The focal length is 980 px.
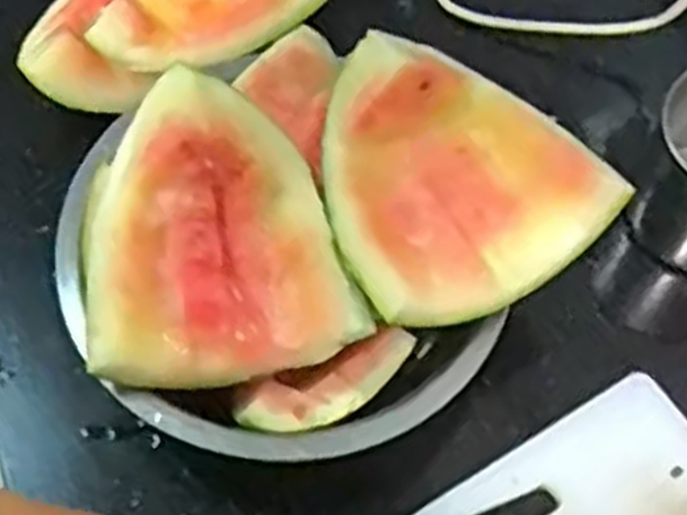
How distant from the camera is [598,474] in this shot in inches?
22.82

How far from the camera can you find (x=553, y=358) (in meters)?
0.683

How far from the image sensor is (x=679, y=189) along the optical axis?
2.122 feet

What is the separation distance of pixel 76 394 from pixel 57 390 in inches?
0.54

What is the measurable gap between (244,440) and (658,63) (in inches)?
15.85

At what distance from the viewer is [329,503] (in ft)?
2.177

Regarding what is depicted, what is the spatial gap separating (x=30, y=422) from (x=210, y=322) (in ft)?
0.537

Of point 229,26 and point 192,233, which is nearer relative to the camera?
point 192,233

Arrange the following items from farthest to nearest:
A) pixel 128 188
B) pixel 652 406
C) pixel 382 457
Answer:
pixel 382 457, pixel 652 406, pixel 128 188

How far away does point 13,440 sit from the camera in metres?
0.608

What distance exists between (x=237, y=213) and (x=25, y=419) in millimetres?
199

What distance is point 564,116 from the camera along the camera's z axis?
74.3cm

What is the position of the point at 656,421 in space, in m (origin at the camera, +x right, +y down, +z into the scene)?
(0.181, 0.095, 0.590)

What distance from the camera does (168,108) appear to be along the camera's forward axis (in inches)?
21.31

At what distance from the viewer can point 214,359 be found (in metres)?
0.535

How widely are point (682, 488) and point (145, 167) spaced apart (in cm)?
35.1

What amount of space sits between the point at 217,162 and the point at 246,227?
0.138ft

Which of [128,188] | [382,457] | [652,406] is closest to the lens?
[128,188]

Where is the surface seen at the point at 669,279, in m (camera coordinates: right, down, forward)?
(0.224, 0.015, 0.701)

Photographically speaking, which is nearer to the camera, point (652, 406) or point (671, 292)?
point (652, 406)

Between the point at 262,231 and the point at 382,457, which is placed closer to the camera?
the point at 262,231

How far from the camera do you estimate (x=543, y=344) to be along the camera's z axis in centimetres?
68.0

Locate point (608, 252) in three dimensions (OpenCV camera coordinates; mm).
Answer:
(190, -3, 728)
